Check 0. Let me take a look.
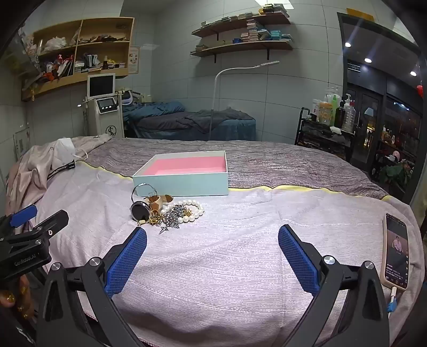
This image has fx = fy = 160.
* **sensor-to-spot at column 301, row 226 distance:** 0.216 m
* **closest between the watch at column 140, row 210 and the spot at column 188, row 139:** The watch at column 140, row 210
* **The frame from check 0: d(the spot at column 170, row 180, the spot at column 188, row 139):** 0.970 m
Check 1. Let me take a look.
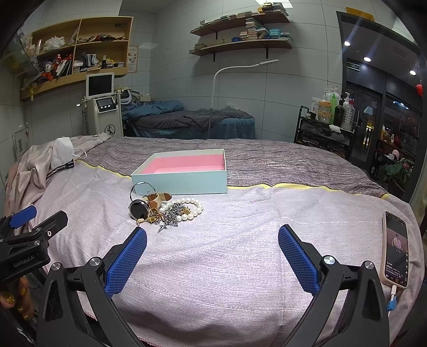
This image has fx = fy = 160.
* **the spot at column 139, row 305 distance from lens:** 0.129 m
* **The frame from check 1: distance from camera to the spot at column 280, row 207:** 0.260 m
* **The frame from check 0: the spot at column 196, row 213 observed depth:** 0.276 m
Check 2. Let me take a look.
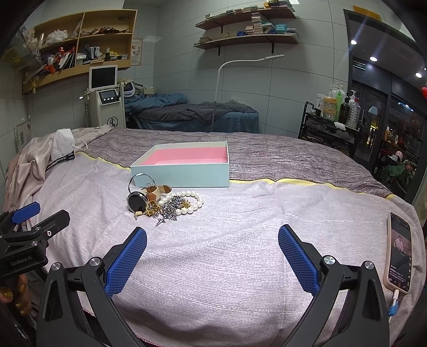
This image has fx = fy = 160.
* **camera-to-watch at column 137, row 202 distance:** 0.241 m
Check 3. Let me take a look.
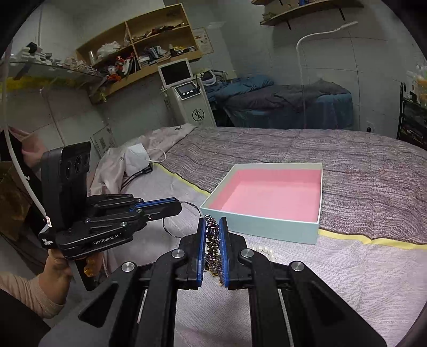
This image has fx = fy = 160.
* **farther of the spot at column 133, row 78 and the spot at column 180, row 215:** The spot at column 133, row 78
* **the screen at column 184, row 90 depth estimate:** 1.491 m
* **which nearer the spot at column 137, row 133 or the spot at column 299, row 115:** The spot at column 299, row 115
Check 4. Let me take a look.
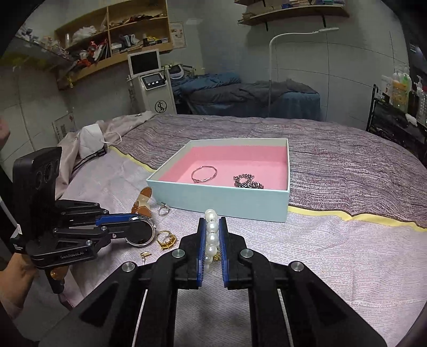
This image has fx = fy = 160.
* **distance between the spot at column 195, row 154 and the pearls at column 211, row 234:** 0.253 m
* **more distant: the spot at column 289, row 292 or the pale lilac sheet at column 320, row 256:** The pale lilac sheet at column 320, row 256
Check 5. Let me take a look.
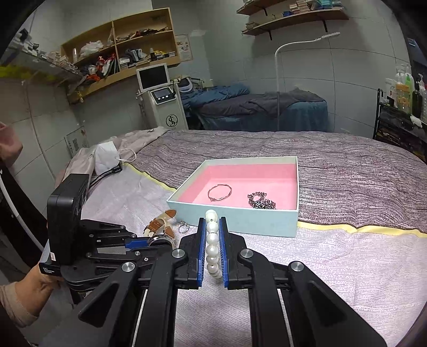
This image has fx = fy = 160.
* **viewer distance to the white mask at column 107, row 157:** 0.493 m
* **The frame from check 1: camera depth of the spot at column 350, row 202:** 0.247 m
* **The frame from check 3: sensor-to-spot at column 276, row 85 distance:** 1.626 m
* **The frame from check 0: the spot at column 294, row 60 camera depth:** 1.044 m
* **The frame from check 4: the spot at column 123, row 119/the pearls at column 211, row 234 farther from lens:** The spot at column 123, row 119
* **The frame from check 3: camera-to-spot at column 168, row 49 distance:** 1.434 m
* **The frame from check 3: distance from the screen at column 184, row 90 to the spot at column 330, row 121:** 1.368 m
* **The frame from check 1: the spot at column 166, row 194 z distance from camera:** 0.285 m
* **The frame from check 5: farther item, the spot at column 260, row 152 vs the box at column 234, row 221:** The spot at column 260, row 152
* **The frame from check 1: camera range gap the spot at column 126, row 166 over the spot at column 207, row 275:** 0.297 m
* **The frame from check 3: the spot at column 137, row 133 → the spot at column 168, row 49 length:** 1.143 m
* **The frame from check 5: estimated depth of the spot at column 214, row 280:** 0.168 m
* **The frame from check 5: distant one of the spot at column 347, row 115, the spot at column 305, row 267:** The spot at column 347, row 115
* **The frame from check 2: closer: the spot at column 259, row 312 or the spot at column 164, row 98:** The spot at column 259, row 312
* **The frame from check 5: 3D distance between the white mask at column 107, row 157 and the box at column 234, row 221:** 0.512 m
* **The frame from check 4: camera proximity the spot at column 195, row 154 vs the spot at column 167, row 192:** The spot at column 167, row 192
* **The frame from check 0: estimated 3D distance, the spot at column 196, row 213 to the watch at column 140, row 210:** 0.096 m
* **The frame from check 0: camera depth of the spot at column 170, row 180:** 0.311 m
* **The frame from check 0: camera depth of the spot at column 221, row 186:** 0.314 m
